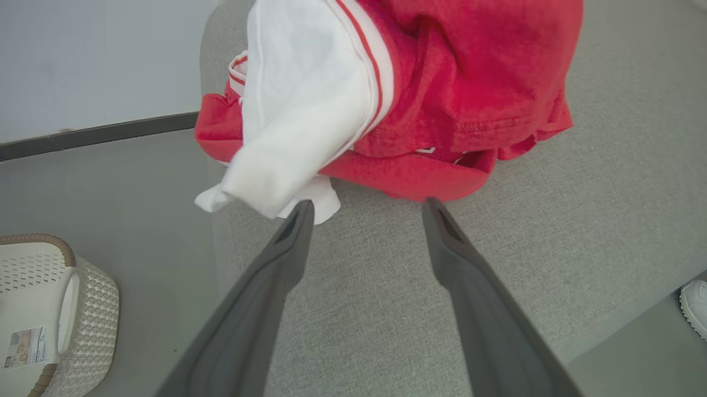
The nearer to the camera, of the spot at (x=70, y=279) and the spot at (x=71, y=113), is the spot at (x=70, y=279).
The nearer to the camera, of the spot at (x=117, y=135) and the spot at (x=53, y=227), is the spot at (x=53, y=227).
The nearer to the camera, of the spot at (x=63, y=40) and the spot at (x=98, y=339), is the spot at (x=98, y=339).
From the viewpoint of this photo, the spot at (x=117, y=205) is 48 centimeters away.
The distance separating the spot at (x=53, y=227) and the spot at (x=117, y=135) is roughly 21 centimeters.
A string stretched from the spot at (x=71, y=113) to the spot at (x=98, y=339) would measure 49 centimeters.
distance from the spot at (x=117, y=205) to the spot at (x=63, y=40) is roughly 28 centimeters
